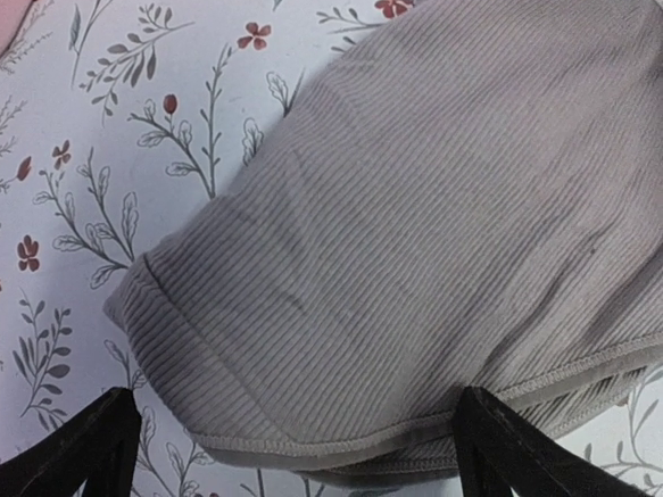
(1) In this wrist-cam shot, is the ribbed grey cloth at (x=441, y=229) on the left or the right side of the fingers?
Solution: right
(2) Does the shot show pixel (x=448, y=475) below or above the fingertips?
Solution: below
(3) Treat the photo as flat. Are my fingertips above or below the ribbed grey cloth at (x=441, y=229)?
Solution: below
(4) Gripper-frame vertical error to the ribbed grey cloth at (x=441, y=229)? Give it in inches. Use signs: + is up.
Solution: 1.7
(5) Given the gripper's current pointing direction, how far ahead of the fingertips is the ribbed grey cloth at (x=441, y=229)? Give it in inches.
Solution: 0.9
